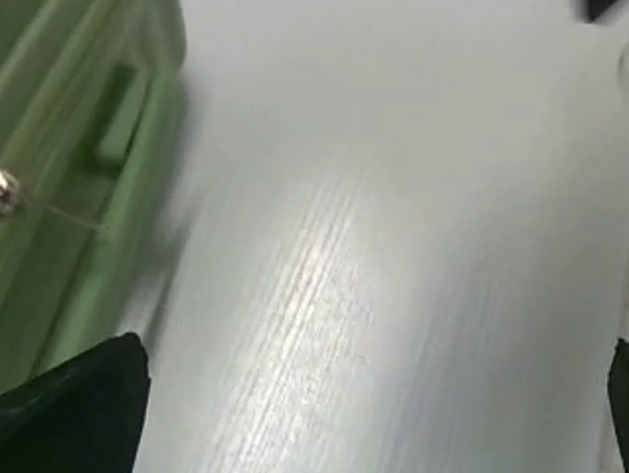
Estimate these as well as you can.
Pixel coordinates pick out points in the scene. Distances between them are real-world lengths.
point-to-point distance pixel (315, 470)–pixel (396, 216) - 13.7 centimeters.
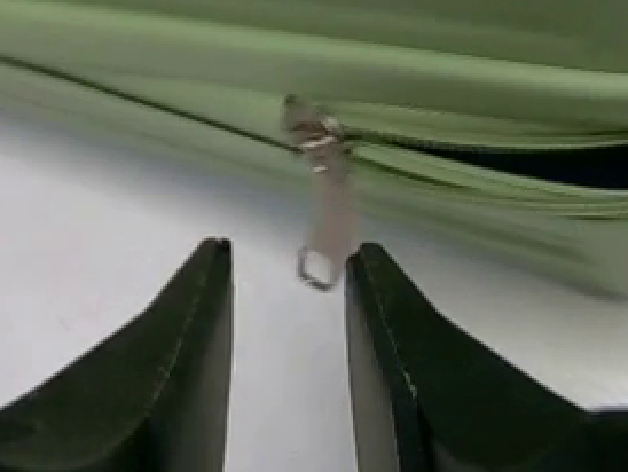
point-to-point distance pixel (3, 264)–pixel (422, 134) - 23.4 centimeters.
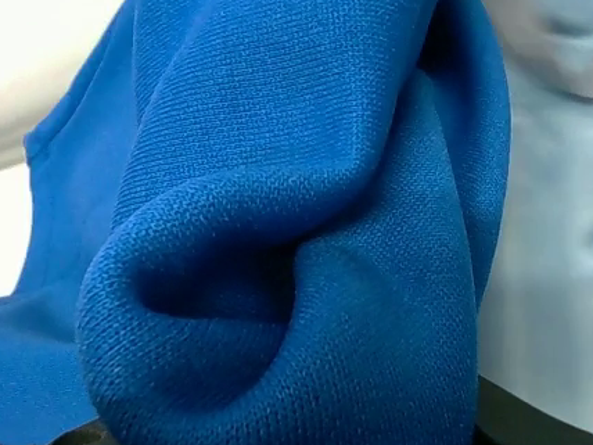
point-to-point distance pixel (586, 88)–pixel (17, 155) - 59.3 centimeters.
